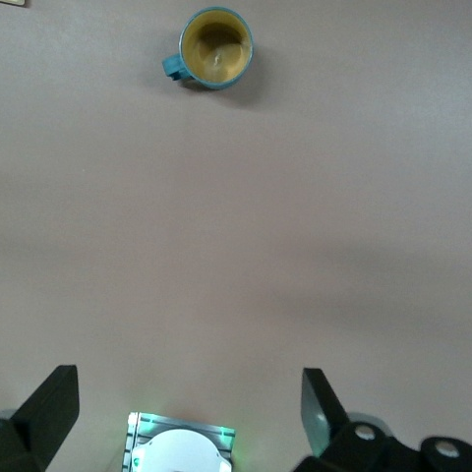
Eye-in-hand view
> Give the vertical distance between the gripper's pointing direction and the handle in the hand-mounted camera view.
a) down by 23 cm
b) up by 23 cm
b) up by 23 cm
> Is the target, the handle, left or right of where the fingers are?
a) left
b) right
a) left
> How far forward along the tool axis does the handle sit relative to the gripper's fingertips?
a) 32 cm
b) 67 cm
a) 32 cm
